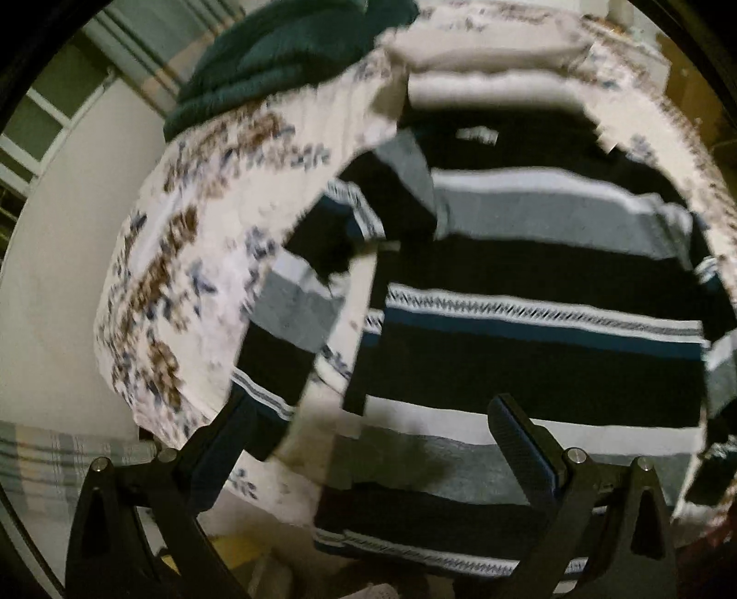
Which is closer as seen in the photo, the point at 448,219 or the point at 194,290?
the point at 448,219

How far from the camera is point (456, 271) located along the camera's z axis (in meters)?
0.27

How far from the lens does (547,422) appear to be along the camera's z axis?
0.20 meters

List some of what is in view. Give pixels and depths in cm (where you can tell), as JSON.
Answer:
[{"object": "dark green folded blanket", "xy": [286, 60]}, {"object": "floral sheet", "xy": [184, 258], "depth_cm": 43.2}]

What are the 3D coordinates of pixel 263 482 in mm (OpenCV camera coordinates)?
(-139, 217, 295)

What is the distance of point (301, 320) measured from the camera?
1.020 ft

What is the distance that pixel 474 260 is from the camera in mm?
268

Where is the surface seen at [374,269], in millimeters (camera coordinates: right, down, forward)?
(2, -47, 307)

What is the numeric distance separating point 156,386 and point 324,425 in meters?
0.35

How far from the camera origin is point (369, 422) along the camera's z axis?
258mm

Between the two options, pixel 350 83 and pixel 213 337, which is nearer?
pixel 213 337

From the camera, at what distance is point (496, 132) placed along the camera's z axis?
29.9 cm

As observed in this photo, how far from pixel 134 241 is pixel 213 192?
35.0 centimetres

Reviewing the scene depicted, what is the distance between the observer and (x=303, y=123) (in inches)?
18.08

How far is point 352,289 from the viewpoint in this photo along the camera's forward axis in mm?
310

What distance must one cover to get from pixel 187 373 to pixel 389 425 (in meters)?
0.32

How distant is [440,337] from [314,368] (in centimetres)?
13.7

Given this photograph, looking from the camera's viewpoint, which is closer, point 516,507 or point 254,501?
point 516,507
